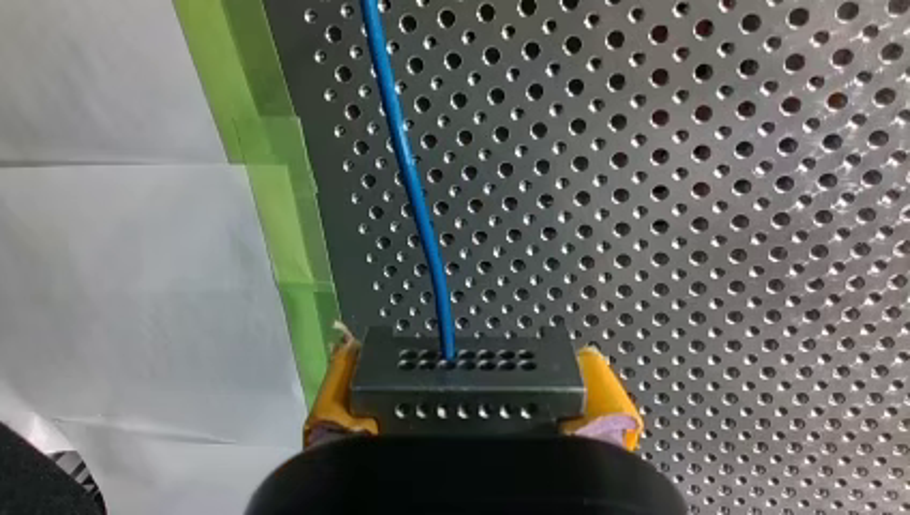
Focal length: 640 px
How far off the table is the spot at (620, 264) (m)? It's 0.000 m up.
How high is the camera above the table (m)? The camera is at 0.334 m.
